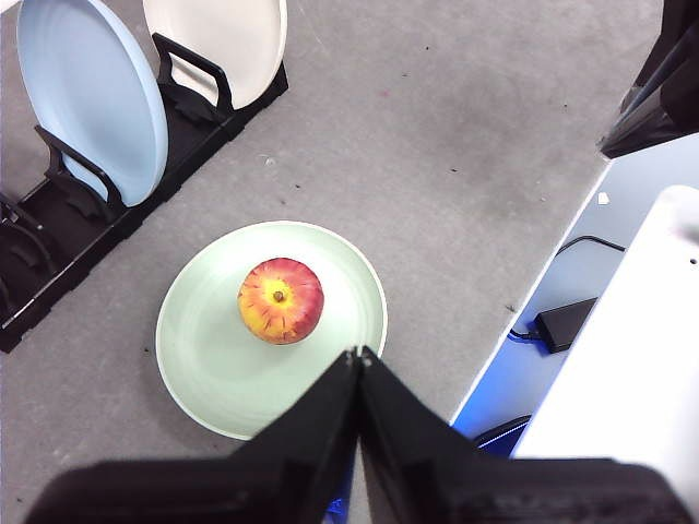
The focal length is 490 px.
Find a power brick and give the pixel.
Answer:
(559,322)

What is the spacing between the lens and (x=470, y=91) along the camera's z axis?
1.908ft

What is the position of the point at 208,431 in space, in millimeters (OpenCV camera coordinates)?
(-126, 143, 421)

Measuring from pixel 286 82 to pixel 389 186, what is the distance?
19.1 centimetres

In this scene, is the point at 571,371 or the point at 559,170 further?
the point at 559,170

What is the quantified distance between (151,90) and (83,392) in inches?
10.55

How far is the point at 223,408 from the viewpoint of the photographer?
16.49 inches

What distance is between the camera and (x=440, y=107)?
0.57 meters

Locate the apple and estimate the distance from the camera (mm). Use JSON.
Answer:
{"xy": [281, 299], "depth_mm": 397}

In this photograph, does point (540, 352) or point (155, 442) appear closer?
point (155, 442)

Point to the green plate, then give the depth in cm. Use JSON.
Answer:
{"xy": [212, 359], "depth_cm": 44.3}

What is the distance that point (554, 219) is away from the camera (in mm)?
497

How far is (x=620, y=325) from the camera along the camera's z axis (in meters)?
0.43

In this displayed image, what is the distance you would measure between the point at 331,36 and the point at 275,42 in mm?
158

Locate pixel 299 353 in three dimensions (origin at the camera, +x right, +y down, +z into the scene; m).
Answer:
(-0.051, 0.080, 0.441)

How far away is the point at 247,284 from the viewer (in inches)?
16.00

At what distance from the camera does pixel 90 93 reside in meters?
0.48

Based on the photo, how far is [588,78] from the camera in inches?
22.95

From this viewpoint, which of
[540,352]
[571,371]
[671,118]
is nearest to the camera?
[671,118]

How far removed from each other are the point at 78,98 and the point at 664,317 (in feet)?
1.93
